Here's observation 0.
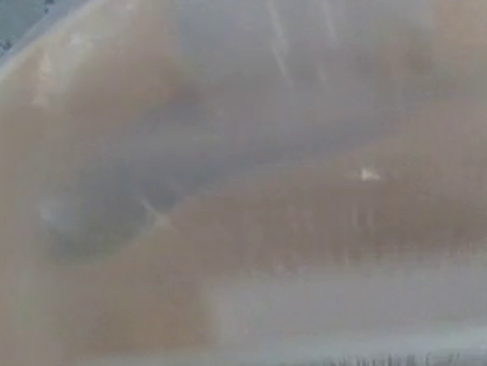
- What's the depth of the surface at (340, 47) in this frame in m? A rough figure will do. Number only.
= 0.15
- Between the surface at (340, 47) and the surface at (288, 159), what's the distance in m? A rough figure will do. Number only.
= 0.03
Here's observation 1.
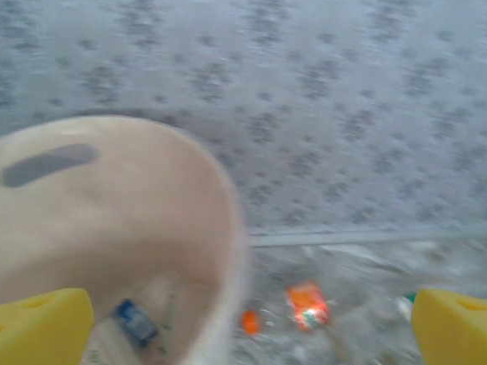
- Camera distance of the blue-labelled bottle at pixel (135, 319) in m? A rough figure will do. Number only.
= 0.42
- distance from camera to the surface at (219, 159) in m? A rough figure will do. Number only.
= 0.44
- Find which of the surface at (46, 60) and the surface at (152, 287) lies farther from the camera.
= surface at (152, 287)
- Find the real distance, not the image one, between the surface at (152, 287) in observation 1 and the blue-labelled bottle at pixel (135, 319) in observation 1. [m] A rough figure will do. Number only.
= 0.05
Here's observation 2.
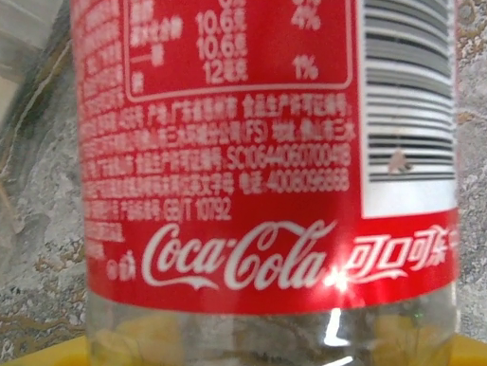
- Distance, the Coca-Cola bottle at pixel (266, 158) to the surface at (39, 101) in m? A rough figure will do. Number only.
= 0.10
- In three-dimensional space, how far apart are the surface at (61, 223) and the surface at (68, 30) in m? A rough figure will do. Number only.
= 0.06
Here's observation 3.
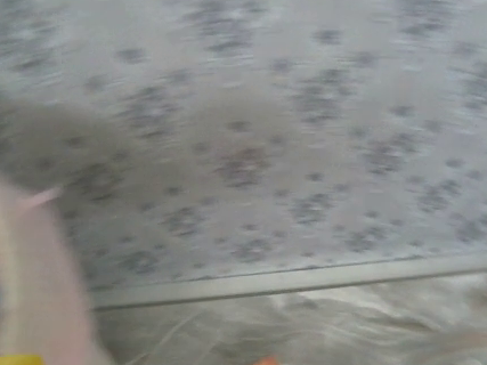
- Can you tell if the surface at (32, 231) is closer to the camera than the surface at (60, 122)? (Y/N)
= Y
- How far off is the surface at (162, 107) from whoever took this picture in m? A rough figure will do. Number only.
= 0.30
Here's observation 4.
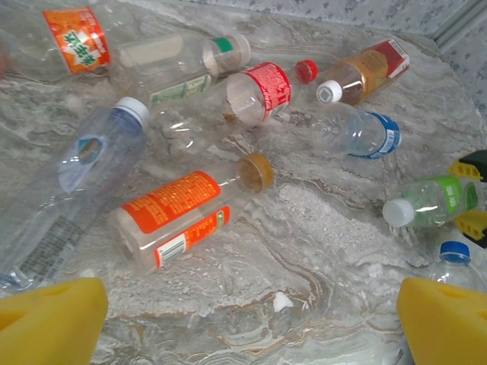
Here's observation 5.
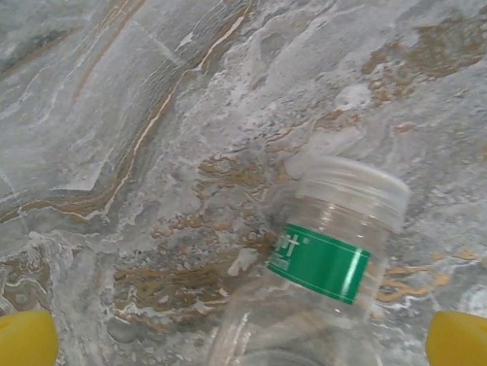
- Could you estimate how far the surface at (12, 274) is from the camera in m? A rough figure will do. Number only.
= 0.18
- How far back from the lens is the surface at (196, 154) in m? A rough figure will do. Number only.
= 0.19
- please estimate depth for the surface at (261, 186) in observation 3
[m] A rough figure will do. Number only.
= 0.37
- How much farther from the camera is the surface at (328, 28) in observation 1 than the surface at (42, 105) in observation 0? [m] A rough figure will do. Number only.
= 0.17
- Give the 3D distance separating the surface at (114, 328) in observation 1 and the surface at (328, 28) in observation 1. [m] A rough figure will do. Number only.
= 0.41
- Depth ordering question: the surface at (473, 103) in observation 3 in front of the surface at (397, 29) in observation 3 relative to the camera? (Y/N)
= N
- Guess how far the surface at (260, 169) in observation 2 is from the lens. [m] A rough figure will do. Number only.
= 0.05
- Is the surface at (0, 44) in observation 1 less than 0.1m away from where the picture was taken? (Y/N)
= N
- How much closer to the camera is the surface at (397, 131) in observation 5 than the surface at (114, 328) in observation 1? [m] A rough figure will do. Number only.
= 0.22
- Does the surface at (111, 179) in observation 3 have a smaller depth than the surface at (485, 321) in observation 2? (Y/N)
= N
